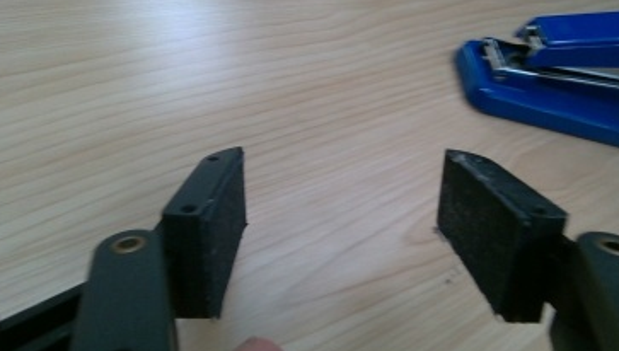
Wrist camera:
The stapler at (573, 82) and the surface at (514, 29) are 83 mm apart.
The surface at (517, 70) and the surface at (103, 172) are 187 mm apart.
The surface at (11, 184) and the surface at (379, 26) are 187 mm apart.
